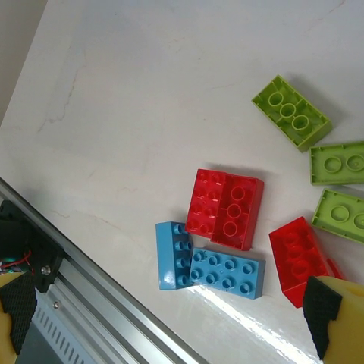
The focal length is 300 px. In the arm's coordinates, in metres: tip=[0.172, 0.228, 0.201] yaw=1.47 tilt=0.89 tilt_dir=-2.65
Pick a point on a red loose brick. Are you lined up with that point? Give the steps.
Red loose brick: pixel (301, 259)
Spot straight below the gripper: (284, 269)
Gap right in the picture ≈ 0.011 m
Gap up in the picture ≈ 0.006 m
Picture right, in the arm's axes = (cos(yaw), sin(yaw)) = (cos(1.47), sin(1.47)) = (0.101, 0.995)
Picture up, in the arm's axes = (-sin(yaw), cos(yaw)) = (-0.995, 0.101)
Move = gap right × picture right + gap up × picture up = 0.011 × (0.101, 0.995) + 0.006 × (-0.995, 0.101) = (-0.005, 0.012) m
Goal = tip + move = (0.172, 0.228) + (-0.005, 0.012) = (0.167, 0.240) m
Length of the move = √((-0.005)² + 0.012²) = 0.013 m
Lined up (within 0.02 m)? 0.013 < 0.02, so yes
